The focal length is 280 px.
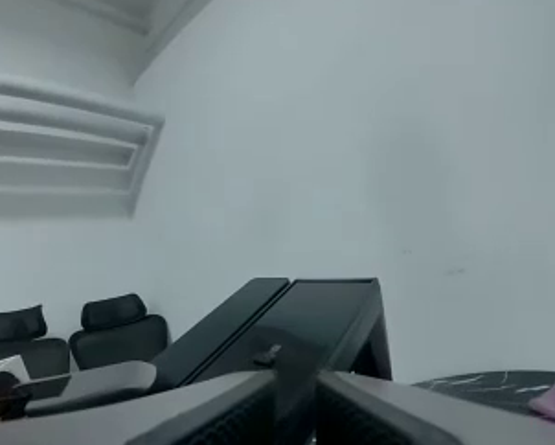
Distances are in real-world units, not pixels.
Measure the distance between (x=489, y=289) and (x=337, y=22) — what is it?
3.160 ft

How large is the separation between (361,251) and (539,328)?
0.532 metres

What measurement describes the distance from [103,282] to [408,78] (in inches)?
68.80

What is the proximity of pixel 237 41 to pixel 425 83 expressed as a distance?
850 millimetres

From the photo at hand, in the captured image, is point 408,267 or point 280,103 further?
point 280,103

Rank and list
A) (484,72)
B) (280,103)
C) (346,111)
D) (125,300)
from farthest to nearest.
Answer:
(125,300) → (280,103) → (346,111) → (484,72)

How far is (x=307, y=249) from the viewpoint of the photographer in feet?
3.028

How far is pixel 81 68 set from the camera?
1.501 meters

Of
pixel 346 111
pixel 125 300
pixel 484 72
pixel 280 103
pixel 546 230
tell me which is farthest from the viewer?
pixel 125 300

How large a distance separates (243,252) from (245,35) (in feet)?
3.094

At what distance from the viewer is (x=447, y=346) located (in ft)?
2.097

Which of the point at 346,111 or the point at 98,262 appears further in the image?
the point at 98,262

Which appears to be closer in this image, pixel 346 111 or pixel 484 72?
pixel 484 72

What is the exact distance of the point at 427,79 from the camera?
2.240 feet

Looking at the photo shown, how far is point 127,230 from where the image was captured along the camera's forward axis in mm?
1664

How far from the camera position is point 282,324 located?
0.516ft

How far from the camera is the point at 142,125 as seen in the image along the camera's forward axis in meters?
1.482

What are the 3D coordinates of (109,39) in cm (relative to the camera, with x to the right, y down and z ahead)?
(-125.8, -136.9, 170.7)

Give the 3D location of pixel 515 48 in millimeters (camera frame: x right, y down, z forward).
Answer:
(624, -473, 528)

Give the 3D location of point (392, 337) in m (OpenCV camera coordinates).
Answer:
(0.336, 0.336, 0.736)

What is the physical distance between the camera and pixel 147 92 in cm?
162.4

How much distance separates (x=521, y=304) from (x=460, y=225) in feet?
0.846

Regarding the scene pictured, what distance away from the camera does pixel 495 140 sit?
1.914ft
